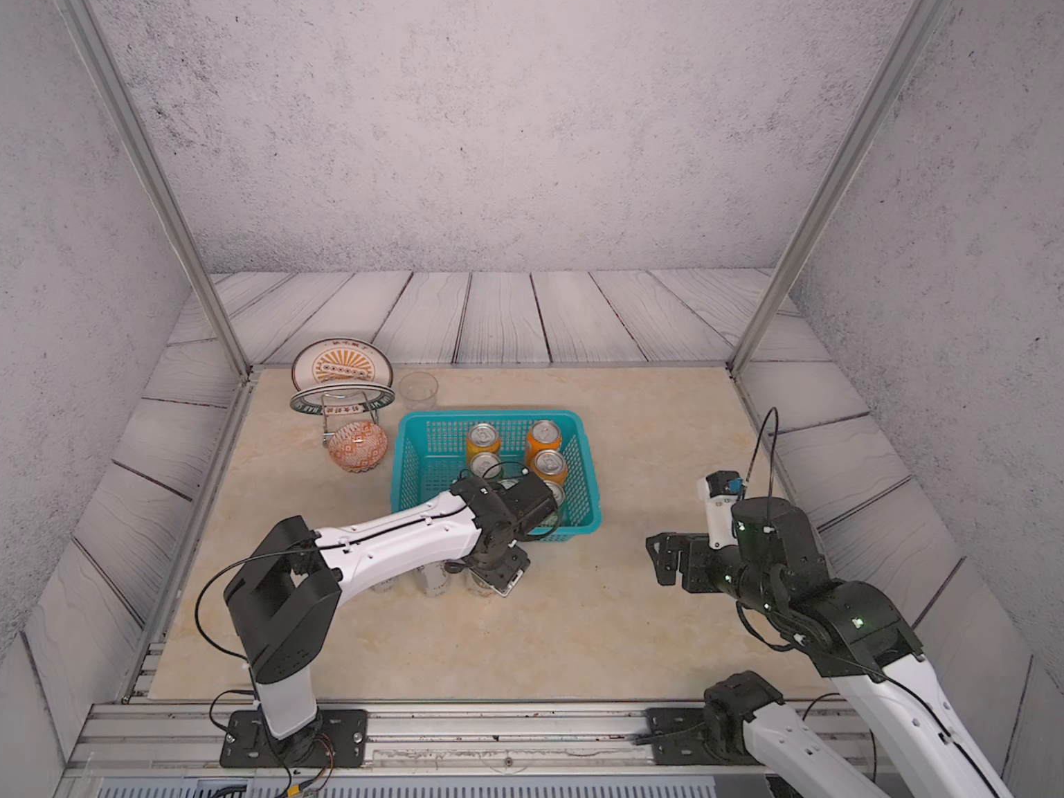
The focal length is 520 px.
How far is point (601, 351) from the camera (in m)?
1.246
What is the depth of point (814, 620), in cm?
47.3
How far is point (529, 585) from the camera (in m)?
0.894
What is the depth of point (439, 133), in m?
0.875
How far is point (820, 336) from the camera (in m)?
0.994
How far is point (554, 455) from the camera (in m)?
0.932
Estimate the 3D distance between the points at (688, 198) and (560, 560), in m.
0.698
